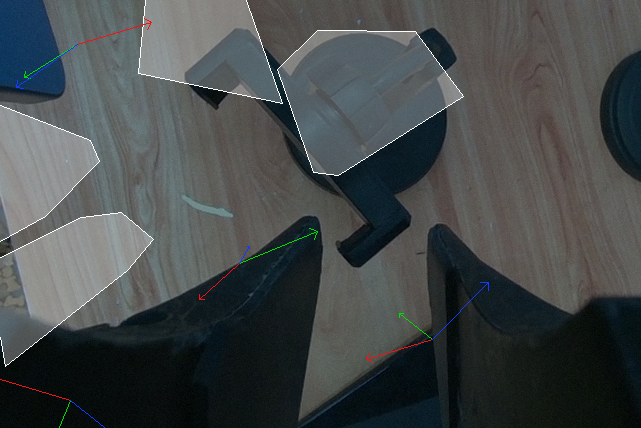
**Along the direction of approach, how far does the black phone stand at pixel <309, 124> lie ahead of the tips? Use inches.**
0.5 inches

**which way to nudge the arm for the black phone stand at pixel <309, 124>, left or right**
left

